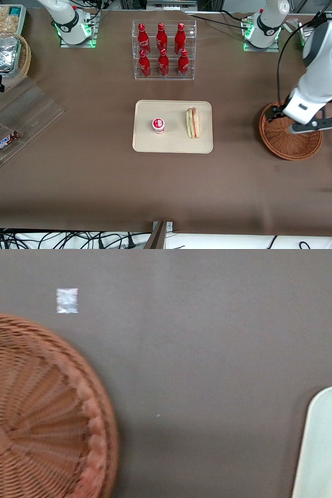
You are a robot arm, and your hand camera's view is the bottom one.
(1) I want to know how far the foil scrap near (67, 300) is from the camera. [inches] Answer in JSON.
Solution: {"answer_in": 18.5}
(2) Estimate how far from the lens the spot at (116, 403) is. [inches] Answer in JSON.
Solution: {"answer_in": 18.7}
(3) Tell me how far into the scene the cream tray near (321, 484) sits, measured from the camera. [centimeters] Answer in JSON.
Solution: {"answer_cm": 48.8}
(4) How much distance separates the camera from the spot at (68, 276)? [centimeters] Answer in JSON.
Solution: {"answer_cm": 46.8}
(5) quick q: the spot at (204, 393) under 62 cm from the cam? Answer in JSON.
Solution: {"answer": true}
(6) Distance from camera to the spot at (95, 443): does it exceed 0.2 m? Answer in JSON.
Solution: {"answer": true}
